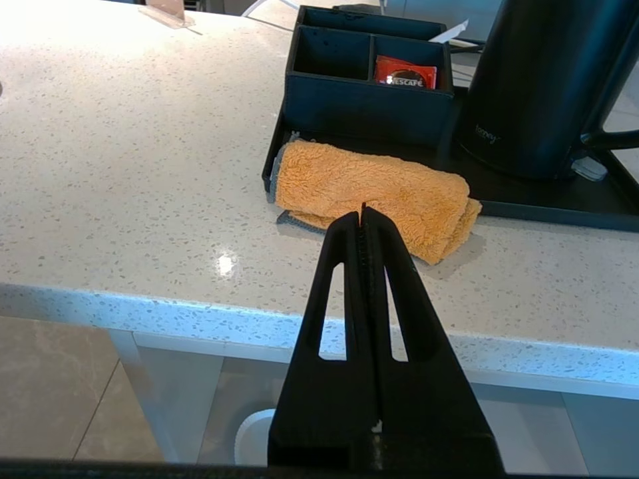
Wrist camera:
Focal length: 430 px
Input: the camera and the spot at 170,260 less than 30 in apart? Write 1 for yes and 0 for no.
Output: 1
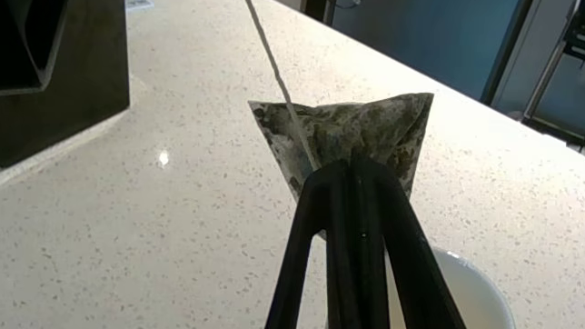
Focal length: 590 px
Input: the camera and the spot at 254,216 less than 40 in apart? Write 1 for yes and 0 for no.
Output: 1
